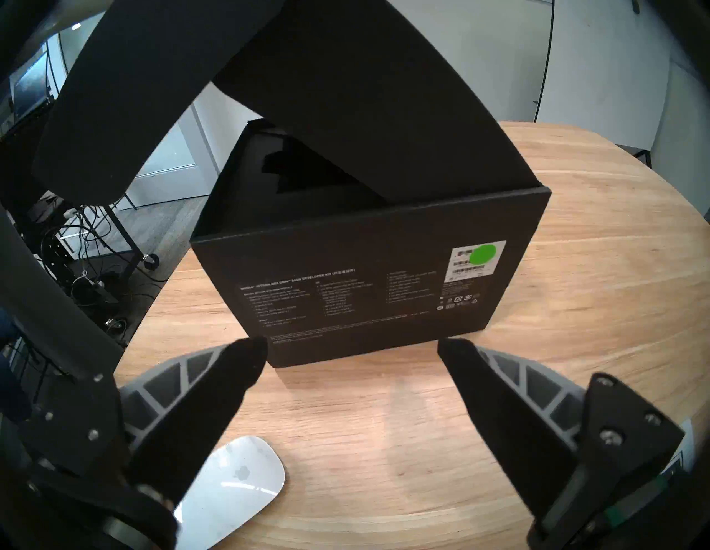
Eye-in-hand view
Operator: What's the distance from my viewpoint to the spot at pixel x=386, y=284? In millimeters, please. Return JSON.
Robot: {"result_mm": 180}
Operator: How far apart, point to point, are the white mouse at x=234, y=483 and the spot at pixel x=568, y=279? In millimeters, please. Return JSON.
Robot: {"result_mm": 387}
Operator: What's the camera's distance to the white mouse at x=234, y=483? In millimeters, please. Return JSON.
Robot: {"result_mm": 168}
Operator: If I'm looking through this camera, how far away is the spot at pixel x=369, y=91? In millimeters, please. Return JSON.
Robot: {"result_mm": 98}
